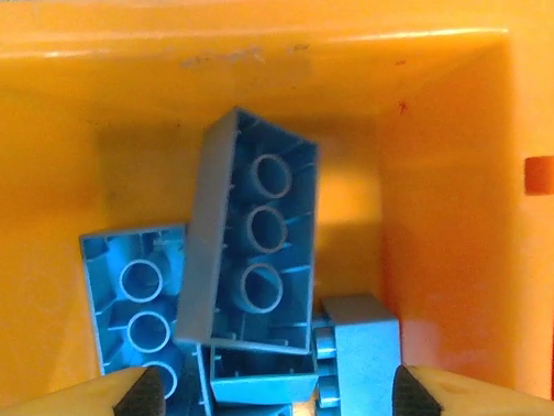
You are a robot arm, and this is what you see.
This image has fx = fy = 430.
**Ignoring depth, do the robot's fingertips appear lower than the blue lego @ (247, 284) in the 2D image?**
Yes.

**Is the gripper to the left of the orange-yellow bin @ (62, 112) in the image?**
No.

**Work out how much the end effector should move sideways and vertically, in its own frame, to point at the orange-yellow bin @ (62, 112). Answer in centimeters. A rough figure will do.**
Move the gripper 6 cm left and 5 cm up.

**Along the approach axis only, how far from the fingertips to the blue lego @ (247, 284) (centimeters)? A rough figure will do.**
3 cm ahead.

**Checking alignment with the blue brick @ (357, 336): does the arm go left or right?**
That's right.

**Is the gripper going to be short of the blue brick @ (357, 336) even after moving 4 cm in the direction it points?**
No.

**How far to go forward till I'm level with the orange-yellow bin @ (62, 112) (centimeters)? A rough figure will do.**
Around 5 cm to go.

